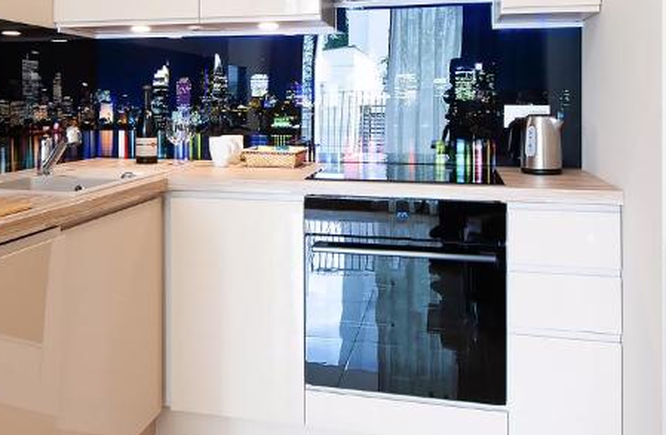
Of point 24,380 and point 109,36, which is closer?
point 24,380

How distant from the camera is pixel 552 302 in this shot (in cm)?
192

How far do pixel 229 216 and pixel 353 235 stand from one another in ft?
1.51

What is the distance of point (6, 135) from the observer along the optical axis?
7.40 ft

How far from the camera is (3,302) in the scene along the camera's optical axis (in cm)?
141

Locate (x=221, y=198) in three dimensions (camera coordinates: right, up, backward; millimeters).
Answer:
(-399, 86, -2122)

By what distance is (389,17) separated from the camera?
2476mm

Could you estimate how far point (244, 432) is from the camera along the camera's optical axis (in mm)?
2297

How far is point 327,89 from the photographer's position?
8.46ft

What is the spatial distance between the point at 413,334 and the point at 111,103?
1720mm

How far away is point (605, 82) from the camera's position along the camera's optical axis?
6.46 feet

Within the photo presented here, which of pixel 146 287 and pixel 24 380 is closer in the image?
pixel 24 380

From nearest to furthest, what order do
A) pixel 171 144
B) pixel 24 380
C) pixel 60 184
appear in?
pixel 24 380, pixel 60 184, pixel 171 144

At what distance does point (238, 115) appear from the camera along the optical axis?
2662mm

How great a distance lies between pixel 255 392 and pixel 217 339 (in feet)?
0.76

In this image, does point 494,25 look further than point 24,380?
Yes

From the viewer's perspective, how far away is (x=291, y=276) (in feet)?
6.88

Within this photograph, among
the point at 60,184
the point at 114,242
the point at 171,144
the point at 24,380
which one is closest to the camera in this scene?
the point at 24,380

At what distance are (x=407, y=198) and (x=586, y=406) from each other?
85 cm

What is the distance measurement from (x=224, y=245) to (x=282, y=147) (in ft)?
2.15

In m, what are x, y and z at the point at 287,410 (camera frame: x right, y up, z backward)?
(-0.16, -0.65, -2.17)

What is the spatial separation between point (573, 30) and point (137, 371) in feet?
6.89

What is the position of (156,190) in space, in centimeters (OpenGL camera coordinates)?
(-62, 11, -208)
